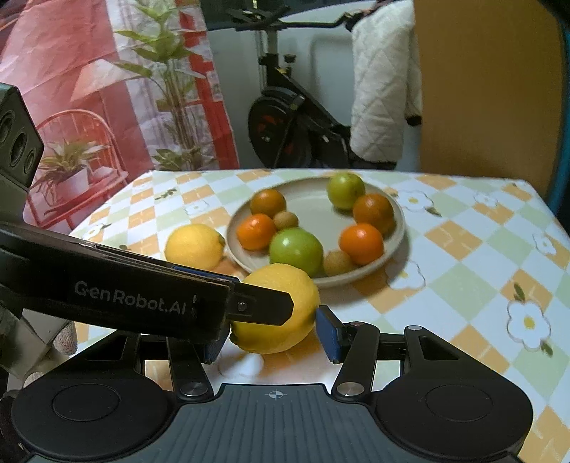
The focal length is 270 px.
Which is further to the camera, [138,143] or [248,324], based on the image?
[138,143]

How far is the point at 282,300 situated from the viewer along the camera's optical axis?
11.8 cm

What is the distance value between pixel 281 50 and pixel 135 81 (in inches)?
33.57

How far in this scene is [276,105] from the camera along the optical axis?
1.12 meters

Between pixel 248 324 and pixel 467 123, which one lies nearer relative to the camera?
pixel 248 324

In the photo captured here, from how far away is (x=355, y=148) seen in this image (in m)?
0.73

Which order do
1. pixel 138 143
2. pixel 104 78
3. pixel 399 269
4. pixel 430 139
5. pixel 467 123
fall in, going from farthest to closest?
pixel 138 143 > pixel 104 78 > pixel 430 139 > pixel 467 123 > pixel 399 269

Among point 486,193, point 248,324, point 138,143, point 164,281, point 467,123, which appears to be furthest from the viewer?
point 138,143

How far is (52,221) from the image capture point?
2.460ft

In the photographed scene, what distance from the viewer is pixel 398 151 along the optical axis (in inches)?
27.17

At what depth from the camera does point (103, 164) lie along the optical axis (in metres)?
0.82

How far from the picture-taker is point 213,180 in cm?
49.0

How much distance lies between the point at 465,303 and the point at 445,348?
16.5 centimetres

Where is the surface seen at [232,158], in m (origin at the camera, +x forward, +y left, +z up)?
(1.173, 0.191, 0.420)

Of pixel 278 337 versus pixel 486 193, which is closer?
pixel 278 337

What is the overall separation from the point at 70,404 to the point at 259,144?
1.49 meters

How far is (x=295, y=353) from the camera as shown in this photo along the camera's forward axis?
192mm

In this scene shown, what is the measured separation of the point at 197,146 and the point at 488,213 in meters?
1.06

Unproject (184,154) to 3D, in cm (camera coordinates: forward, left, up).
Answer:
(102.5, 37.2, 39.9)

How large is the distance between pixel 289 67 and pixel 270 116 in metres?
0.28

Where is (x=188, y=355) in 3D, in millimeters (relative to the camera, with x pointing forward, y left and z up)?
(73, 26, -32)

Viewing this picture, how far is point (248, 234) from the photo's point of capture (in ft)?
0.90

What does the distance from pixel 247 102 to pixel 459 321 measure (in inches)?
62.53
